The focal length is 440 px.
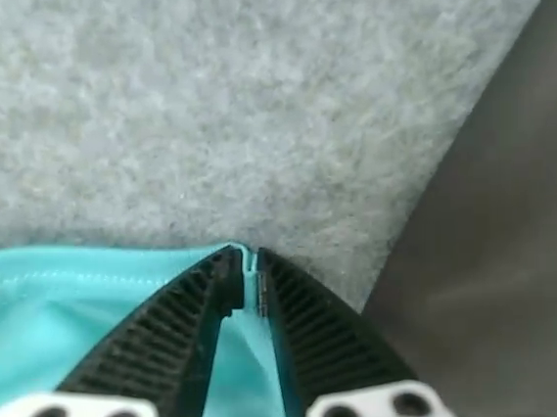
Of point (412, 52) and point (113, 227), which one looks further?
point (113, 227)

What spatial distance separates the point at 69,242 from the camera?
0.391 ft

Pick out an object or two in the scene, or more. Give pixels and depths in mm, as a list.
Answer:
- folded dark green shirt (514, 219): 102 mm

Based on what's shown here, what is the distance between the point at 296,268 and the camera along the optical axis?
11.3cm

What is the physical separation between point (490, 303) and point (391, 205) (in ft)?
0.116

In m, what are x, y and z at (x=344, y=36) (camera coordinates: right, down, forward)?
(0.014, -0.037, 0.095)

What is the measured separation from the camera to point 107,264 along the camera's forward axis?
119 mm

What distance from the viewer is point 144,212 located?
115 mm

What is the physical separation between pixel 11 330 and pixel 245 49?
0.100m

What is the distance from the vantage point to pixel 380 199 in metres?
0.113

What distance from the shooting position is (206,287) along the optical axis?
4.27 inches

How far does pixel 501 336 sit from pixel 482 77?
66 mm

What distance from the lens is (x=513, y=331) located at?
0.116 metres

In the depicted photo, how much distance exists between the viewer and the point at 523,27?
9.3cm

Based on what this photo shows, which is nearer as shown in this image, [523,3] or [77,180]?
[523,3]

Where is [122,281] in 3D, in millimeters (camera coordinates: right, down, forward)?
(-42, 20, 121)
